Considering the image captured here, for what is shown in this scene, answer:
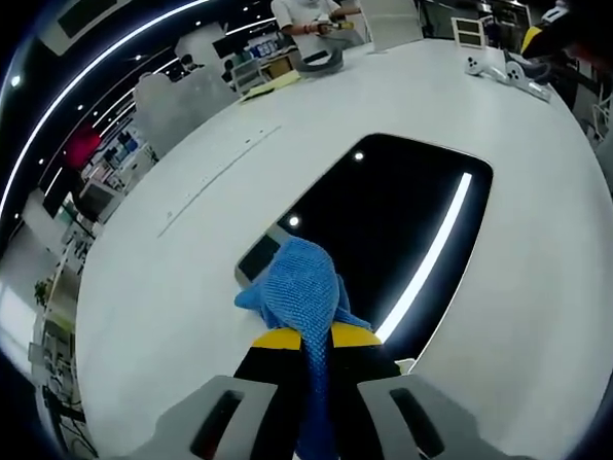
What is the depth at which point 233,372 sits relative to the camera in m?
0.134

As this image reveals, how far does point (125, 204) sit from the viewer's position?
0.597 meters

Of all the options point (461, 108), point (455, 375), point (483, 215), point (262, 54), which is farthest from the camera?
point (262, 54)

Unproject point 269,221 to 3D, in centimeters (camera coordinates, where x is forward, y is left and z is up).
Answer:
(22.0, 3.7, 0.8)

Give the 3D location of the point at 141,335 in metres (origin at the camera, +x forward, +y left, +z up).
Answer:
(0.189, 0.208, -0.132)

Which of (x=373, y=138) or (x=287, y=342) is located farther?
(x=373, y=138)

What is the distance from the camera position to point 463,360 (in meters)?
0.086

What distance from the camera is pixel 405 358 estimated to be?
10.0 centimetres

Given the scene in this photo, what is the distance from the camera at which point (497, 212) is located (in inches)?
5.08

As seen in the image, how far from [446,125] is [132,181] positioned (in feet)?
7.571

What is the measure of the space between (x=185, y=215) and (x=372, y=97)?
388mm

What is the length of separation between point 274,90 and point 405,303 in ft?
2.658

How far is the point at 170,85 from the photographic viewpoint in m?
0.677

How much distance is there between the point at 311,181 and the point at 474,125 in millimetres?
239

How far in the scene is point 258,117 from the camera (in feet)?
1.574

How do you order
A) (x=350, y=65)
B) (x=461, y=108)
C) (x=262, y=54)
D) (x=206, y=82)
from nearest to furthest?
(x=461, y=108) < (x=350, y=65) < (x=206, y=82) < (x=262, y=54)

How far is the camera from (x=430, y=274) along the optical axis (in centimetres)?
12.5

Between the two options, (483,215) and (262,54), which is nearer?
(483,215)

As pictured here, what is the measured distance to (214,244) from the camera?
0.232 metres

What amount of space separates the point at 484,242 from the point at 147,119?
111.0cm

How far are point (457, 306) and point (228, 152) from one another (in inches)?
16.92

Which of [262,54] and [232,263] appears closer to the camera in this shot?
[232,263]

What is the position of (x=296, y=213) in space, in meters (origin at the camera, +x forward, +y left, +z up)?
(0.204, 0.009, 0.015)
